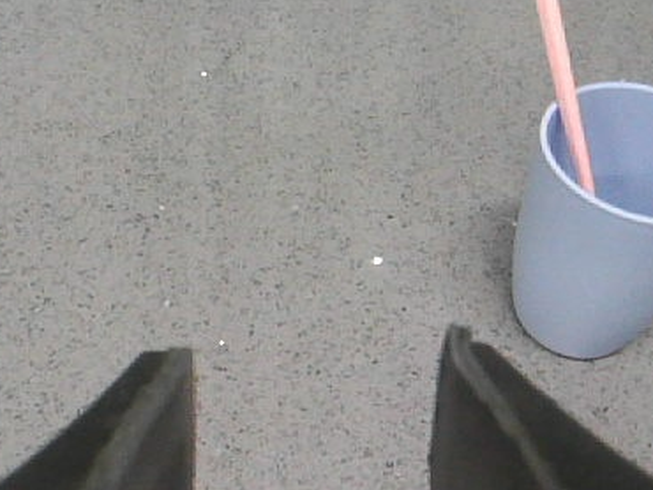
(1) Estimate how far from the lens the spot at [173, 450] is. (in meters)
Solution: 0.106 meters
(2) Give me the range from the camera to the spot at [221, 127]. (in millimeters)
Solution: 476 millimeters
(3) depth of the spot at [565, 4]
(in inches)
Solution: 22.7 inches
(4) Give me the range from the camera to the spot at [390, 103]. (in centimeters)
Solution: 49.9 centimeters
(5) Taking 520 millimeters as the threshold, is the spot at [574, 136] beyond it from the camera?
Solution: No
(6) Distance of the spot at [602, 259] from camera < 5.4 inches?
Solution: No
